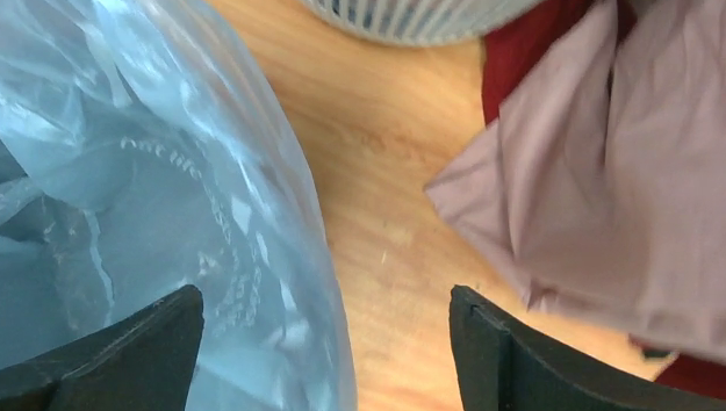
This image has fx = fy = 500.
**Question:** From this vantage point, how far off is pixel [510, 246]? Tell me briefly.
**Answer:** Pixel [510, 246] sits about 16.6 inches away.

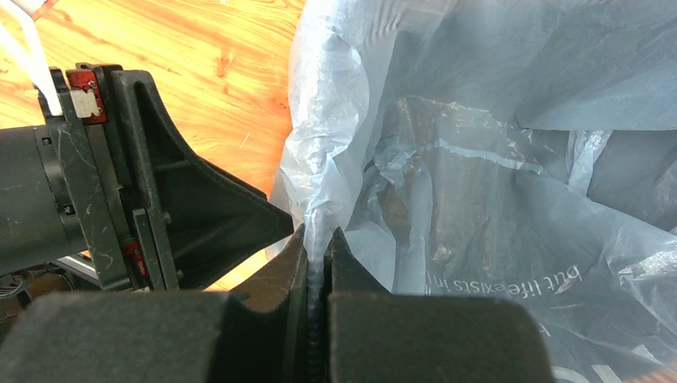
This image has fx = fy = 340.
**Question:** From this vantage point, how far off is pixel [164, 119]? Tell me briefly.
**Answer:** Pixel [164, 119] sits about 5.3 inches away.

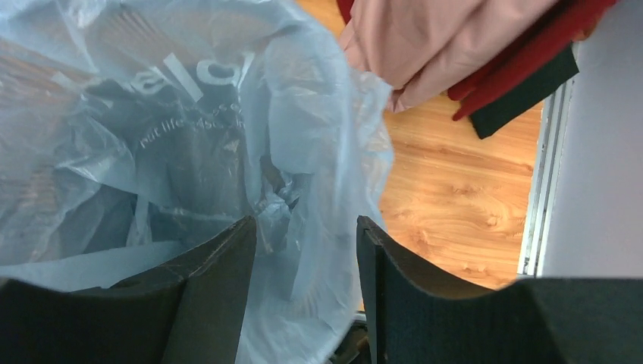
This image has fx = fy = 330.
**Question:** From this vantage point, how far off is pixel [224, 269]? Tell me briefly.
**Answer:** Pixel [224, 269] sits about 3.8 inches away.

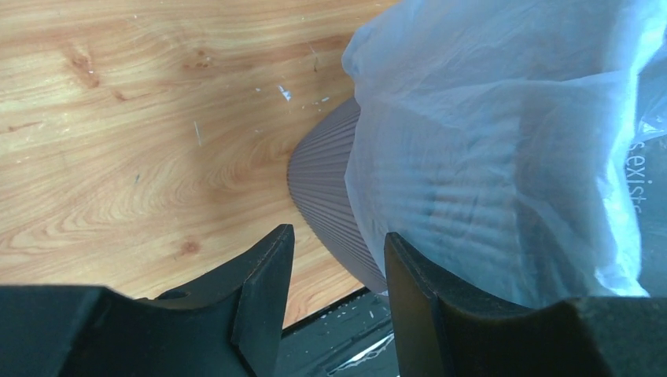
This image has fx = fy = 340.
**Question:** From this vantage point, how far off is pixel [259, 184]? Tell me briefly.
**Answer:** Pixel [259, 184] sits about 13.1 inches away.

